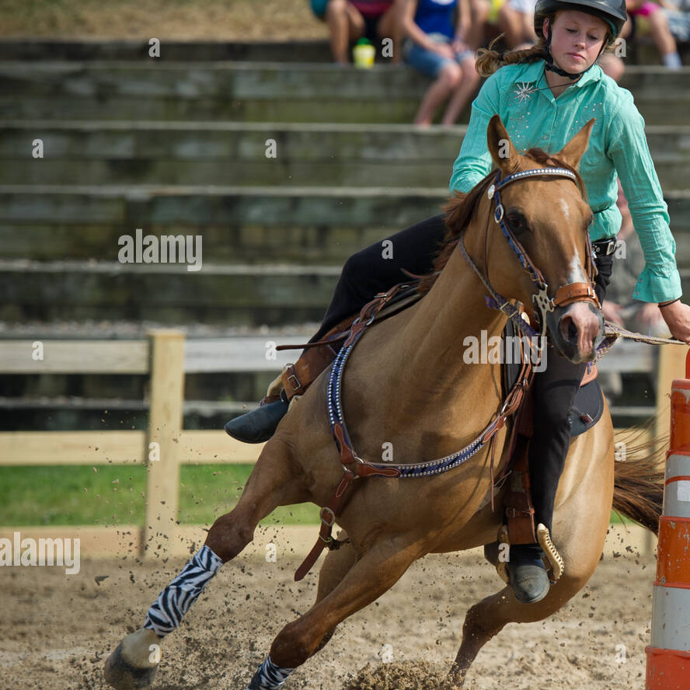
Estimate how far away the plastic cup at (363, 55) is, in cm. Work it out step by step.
Opposite edges: (363, 37), (363, 68)
Actual size ≈ 31.6 cm
Size in pixels = 68 - 37 = 31 px
Focal length ≈ 1290 px
Distance = focal length * actual size / size in pixels = 1290 * 31.6 / 31 = 1315.0 cm
